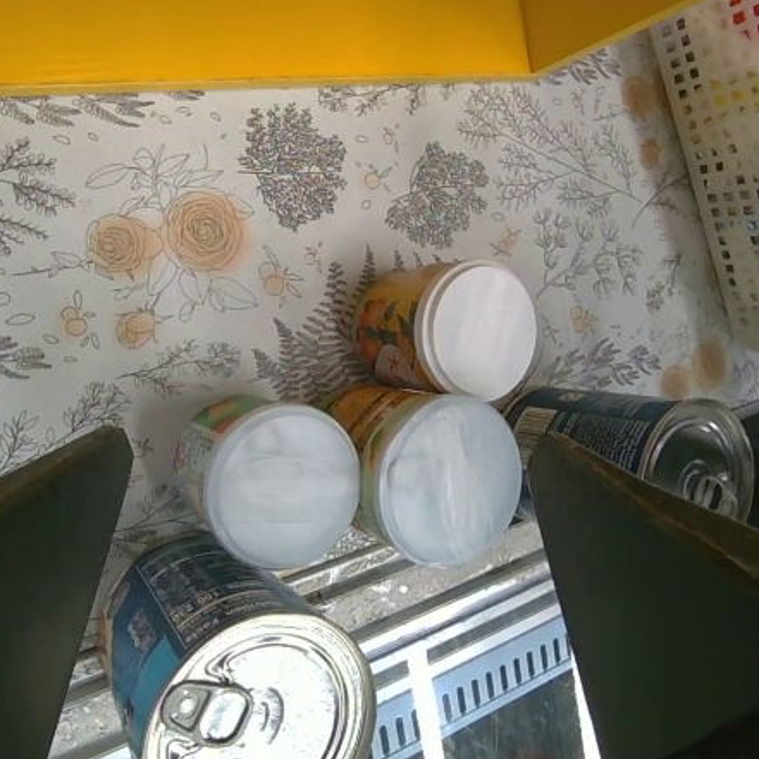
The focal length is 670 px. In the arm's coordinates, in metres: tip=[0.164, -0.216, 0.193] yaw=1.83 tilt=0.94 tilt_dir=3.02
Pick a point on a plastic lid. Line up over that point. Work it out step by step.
Plastic lid: pixel (283, 496)
Where the gripper would land: (145, 390)
Offset right in the picture ≈ 0.039 m
Offset up in the picture ≈ -0.038 m
Picture right, in the arm's axes = (cos(yaw), sin(yaw)) = (cos(1.83), sin(1.83)) = (-0.256, 0.967)
Picture up, in the arm's axes = (-sin(yaw), cos(yaw)) = (-0.967, -0.256)
Move = offset right * picture right + offset up * picture up = 0.039 * (-0.256, 0.967) + (-0.038) * (-0.967, -0.256) = (0.027, 0.047) m
New position = tip + move = (0.164, -0.216) + (0.027, 0.047) = (0.191, -0.169) m
Length of the move = sqrt(0.027^2 + 0.047^2) = 0.054 m
Lined up to begin with (within 0.02 m)? 0.054 >= 0.02, so no
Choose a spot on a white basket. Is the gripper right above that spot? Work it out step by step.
White basket: pixel (730, 54)
Where the gripper would land: (145, 390)
Offset right in the picture ≈ 0.326 m
Offset up in the picture ≈ 0.197 m
Picture right, in the arm's axes = (cos(yaw), sin(yaw)) = (cos(1.83), sin(1.83)) = (-0.256, 0.967)
Picture up, in the arm's axes = (-sin(yaw), cos(yaw)) = (-0.967, -0.256)
Move = offset right * picture right + offset up * picture up = 0.326 * (-0.256, 0.967) + 0.197 * (-0.967, -0.256) = (-0.274, 0.265) m
New position = tip + move = (0.164, -0.216) + (-0.274, 0.265) = (-0.110, 0.049) m
Length of the move = sqrt((-0.274)^2 + 0.265^2) = 0.381 m
Lined up (within 0.02 m)? 0.381 >= 0.02, so no
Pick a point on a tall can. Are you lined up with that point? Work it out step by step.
Tall can: pixel (687, 446)
Where the gripper would land: (145, 390)
Offset right in the picture ≈ 0.235 m
Offset up in the picture ≈ -0.026 m
Picture right, in the arm's axes = (cos(yaw), sin(yaw)) = (cos(1.83), sin(1.83)) = (-0.256, 0.967)
Picture up, in the arm's axes = (-sin(yaw), cos(yaw)) = (-0.967, -0.256)
Move = offset right * picture right + offset up * picture up = 0.235 * (-0.256, 0.967) + (-0.026) * (-0.967, -0.256) = (-0.035, 0.234) m
New position = tip + move = (0.164, -0.216) + (-0.035, 0.234) = (0.129, 0.018) m
Length of the move = sqrt((-0.035)^2 + 0.234^2) = 0.237 m
Lined up (within 0.02 m)? 0.237 >= 0.02, so no
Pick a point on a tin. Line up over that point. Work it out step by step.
Tin: pixel (446, 329)
Where the gripper would land: (145, 390)
Offset right in the picture ≈ 0.115 m
Offset up in the picture ≈ 0.029 m
Picture right, in the arm's axes = (cos(yaw), sin(yaw)) = (cos(1.83), sin(1.83)) = (-0.256, 0.967)
Picture up, in the arm's axes = (-sin(yaw), cos(yaw)) = (-0.967, -0.256)
Move = offset right * picture right + offset up * picture up = 0.115 * (-0.256, 0.967) + 0.029 * (-0.967, -0.256) = (-0.057, 0.104) m
New position = tip + move = (0.164, -0.216) + (-0.057, 0.104) = (0.107, -0.112) m
Length of the move = sqrt((-0.057)^2 + 0.104^2) = 0.119 m
Lined up to begin with (within 0.02 m)? 0.119 >= 0.02, so no
